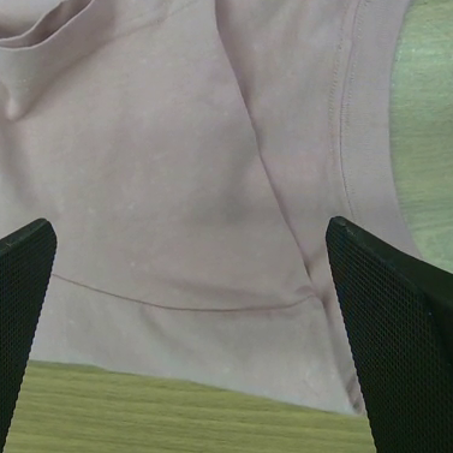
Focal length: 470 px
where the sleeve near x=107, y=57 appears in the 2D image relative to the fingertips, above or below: Above.
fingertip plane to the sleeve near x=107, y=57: 4.8 inches.
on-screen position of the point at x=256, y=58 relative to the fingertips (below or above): Above.
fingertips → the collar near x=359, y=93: 4.9 inches.
